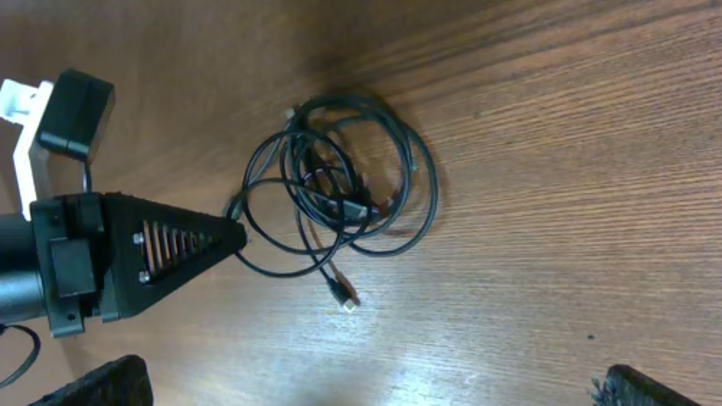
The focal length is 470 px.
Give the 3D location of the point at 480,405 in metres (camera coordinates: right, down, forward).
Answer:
(0.077, 0.131, 0.296)

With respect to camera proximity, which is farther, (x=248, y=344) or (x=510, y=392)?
(x=248, y=344)

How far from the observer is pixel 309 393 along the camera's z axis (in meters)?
0.41

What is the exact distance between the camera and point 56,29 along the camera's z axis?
0.55m

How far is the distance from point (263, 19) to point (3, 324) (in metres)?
0.24

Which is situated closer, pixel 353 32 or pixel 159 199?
pixel 353 32

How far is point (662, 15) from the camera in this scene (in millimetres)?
187

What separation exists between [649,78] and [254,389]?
43.5 centimetres

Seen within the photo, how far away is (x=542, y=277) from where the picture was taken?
0.25 m

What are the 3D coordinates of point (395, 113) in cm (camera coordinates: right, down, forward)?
(2.1, -5.4, 28.3)

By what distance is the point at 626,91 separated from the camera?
0.20 meters

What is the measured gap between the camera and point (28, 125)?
0.24 metres

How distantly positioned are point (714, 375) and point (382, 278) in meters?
0.19

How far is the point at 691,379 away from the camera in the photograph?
21.2cm

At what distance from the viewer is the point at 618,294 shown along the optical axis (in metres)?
0.22

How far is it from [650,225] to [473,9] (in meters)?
0.14

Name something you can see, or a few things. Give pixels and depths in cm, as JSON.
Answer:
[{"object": "coil", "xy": [340, 192], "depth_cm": 32.0}]

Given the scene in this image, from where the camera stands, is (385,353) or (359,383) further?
(359,383)
